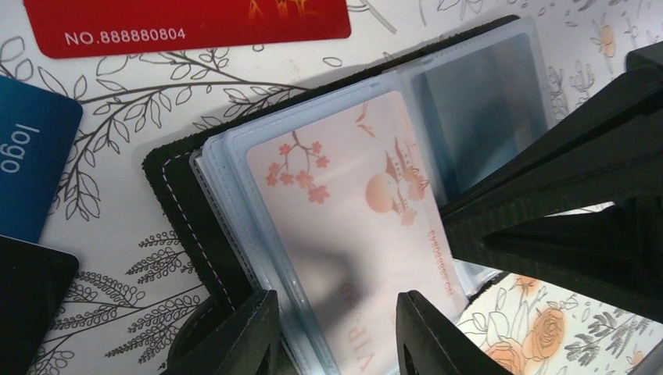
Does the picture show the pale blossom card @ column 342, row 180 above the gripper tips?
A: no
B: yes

B

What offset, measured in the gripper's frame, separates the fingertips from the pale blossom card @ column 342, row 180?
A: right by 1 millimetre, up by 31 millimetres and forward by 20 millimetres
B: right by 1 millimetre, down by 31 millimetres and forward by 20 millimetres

A

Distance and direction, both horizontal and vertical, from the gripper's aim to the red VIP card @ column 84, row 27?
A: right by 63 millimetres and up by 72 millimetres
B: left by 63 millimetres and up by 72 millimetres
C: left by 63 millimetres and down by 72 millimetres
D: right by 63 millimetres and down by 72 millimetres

B

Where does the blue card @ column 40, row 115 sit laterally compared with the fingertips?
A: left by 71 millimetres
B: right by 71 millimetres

A

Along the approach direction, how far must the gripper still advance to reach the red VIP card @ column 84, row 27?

18 millimetres

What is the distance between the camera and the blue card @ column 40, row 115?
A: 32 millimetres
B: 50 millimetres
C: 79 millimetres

C

